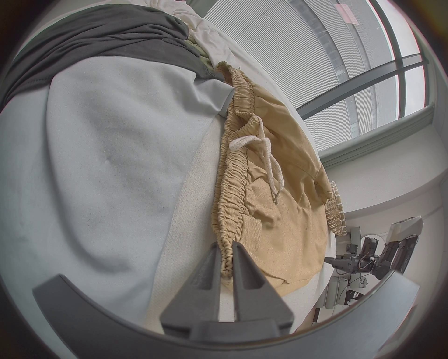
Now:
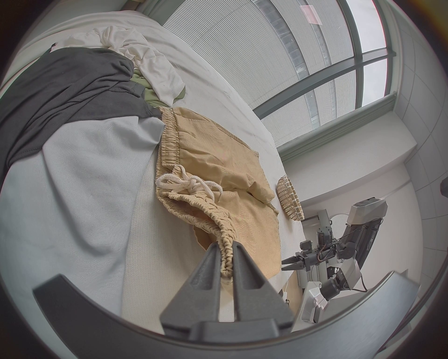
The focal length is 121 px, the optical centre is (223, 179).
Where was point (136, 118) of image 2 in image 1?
[194, 74]
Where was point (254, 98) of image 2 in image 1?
[295, 99]
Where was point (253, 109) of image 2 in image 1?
[296, 109]
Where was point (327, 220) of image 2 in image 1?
[358, 238]
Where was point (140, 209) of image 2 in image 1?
[188, 198]
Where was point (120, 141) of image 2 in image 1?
[172, 91]
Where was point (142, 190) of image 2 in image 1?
[194, 169]
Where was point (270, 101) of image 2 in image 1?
[312, 102]
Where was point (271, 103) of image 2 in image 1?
[313, 104]
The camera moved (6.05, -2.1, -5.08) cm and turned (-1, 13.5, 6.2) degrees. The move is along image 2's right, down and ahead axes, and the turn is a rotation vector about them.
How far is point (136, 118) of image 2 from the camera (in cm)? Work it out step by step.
Same point in image 1: (194, 74)
Lens distortion: too large to triangulate
Depth by eye ≈ 14.0 cm
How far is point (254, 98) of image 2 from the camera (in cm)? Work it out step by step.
Same point in image 1: (295, 99)
Lens distortion: too large to triangulate
Depth by eye ≈ 122.9 cm
